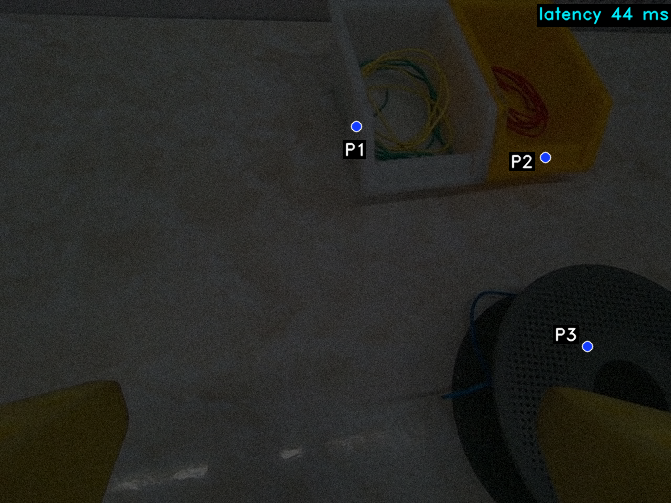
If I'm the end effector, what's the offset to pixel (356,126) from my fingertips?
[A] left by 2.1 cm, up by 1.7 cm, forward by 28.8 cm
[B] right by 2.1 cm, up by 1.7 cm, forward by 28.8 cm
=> B
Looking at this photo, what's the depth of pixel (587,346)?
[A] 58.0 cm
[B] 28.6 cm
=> B
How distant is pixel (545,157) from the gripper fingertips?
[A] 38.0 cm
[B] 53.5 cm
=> A
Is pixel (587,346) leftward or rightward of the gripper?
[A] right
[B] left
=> A
